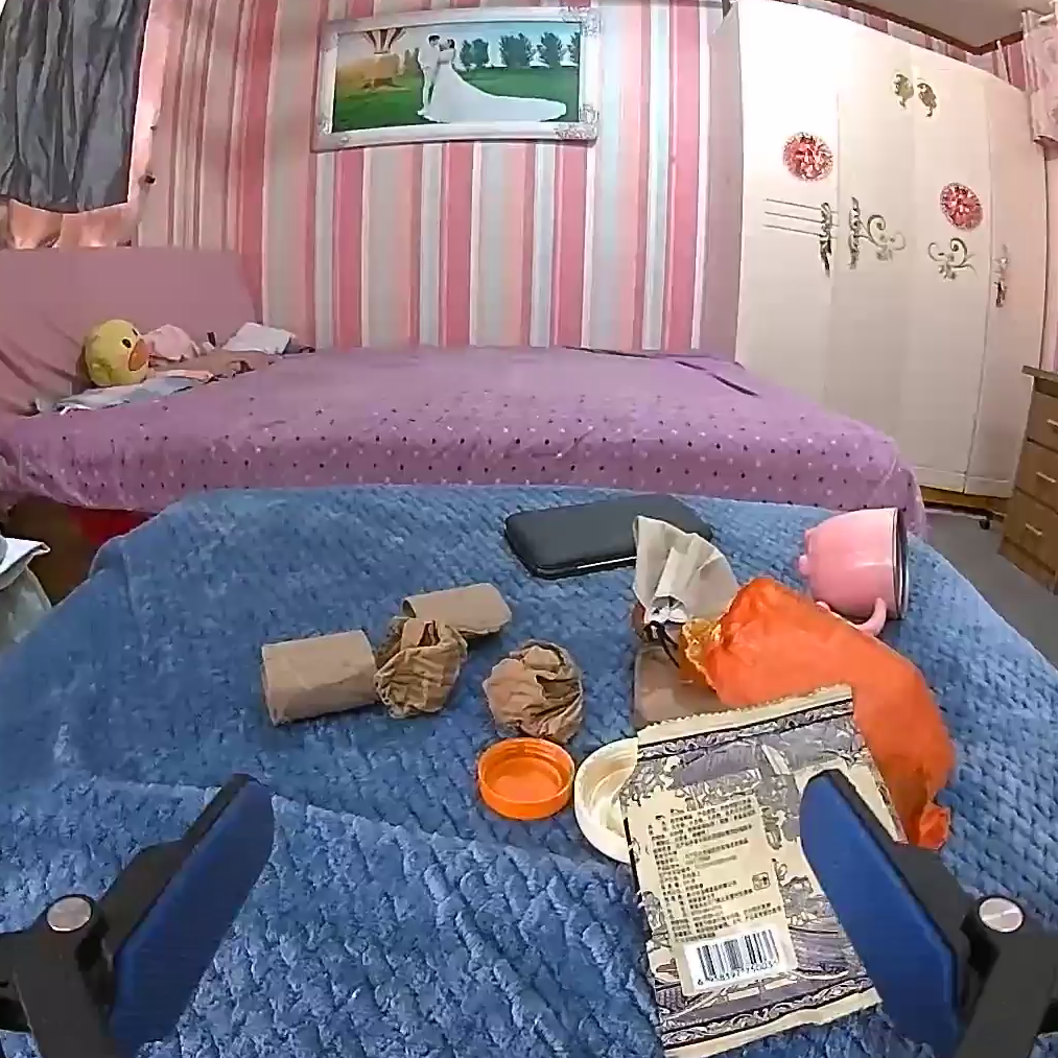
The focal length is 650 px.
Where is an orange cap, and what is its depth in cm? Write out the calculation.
Position in the image: (523, 776)
Edge pixels: (477, 779), (572, 779)
Span in the image = 572 − 477 = 95 px
True span ≈ 4.1 cm
Depth = focal length × true span / span in the image = 650 × 4.1 / 95 = 28.1 cm
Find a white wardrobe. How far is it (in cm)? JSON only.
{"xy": [877, 172], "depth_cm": 192.8}
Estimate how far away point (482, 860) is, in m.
0.225
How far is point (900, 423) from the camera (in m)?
2.378
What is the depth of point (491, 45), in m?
2.210
